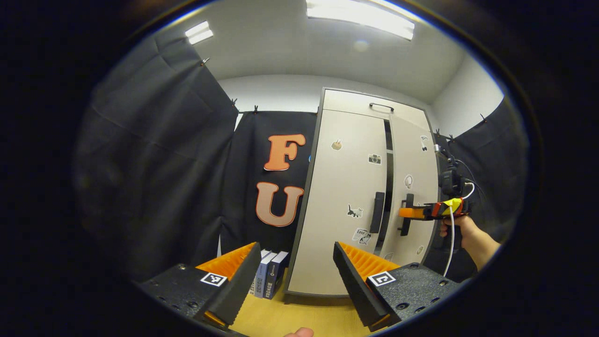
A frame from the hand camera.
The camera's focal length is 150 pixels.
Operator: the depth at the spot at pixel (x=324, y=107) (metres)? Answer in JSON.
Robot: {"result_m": 0.554}
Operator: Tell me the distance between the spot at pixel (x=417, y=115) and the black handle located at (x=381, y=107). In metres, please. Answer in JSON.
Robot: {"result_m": 0.183}
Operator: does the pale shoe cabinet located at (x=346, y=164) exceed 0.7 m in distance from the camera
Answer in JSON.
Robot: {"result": false}
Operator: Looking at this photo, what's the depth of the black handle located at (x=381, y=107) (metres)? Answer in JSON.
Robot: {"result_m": 0.533}
